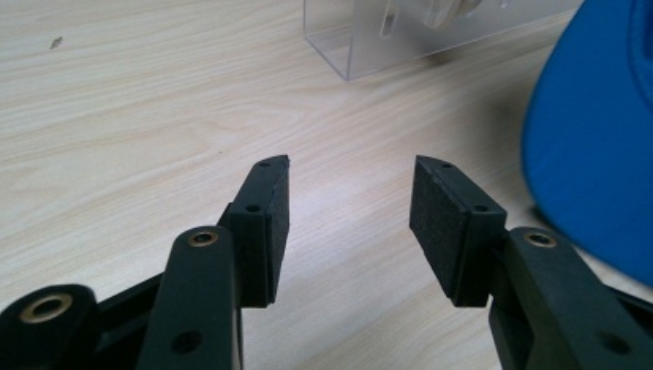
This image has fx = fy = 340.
If I'm looking through this camera, how far away is pixel (494, 214), in millimetres?
=> About 78 millimetres
Of pixel (313, 215) and pixel (214, 84), which sits deeper in the scene?
=> Pixel (214, 84)
How far away from the viewer does pixel (380, 339) sit, in millimetres?
=> About 139 millimetres
Pixel (351, 57) further away than the blue brim @ (593, 138)? Write 1 for yes and 0 for no.
=> 1
Camera distance of pixel (604, 51), in millimetres?
=> About 144 millimetres
What's the range from the camera to pixel (116, 247), in millimetres?
=> About 156 millimetres
